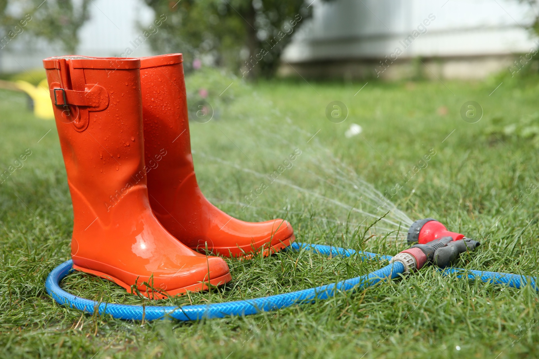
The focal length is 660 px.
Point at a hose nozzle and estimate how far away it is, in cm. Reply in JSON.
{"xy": [433, 246], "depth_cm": 115.8}
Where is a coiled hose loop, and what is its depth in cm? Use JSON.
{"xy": [226, 307], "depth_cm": 101.3}
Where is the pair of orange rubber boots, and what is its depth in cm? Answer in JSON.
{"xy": [142, 178], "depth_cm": 113.8}
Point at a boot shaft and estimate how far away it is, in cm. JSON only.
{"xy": [98, 129], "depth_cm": 109.4}
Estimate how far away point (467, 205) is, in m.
1.466
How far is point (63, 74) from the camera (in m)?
1.073
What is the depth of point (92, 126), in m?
1.095
